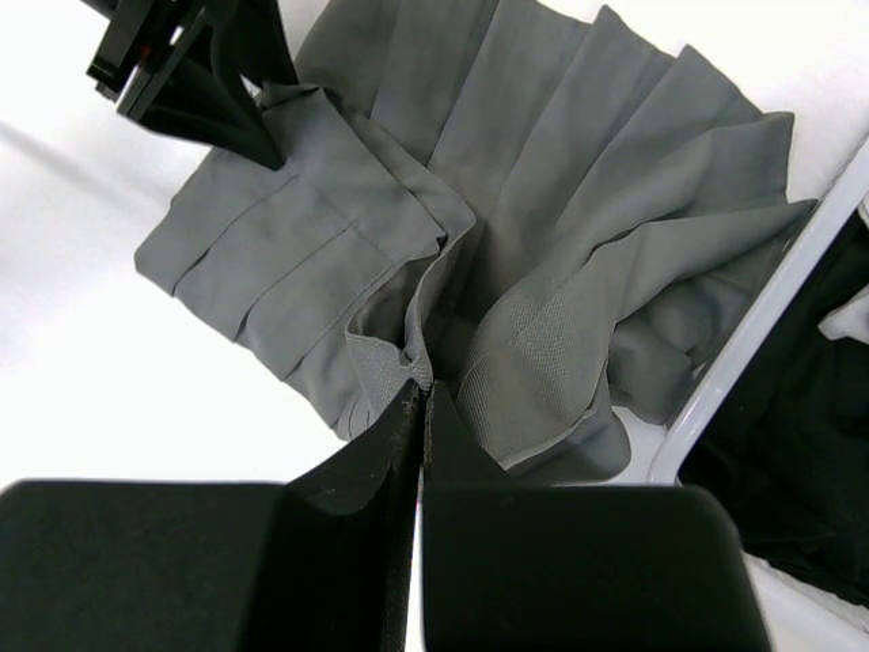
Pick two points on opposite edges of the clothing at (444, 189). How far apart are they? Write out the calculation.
Actual size: about 28.9 cm
Edges: (304, 90), (697, 369)
Apparent size = sqrt((697 - 304)^2 + (369 - 90)^2) = 482 px
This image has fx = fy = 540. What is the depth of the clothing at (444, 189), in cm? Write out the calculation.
Depth = focal length * actual size / apparent size = 540 * 28.9 / 482 = 32.4 cm
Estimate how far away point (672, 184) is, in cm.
31.2
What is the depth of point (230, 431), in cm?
38.5
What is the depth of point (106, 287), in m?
0.383
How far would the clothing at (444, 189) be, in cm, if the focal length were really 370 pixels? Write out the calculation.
Depth = focal length * actual size / apparent size = 370 * 28.9 / 482 = 22.2 cm
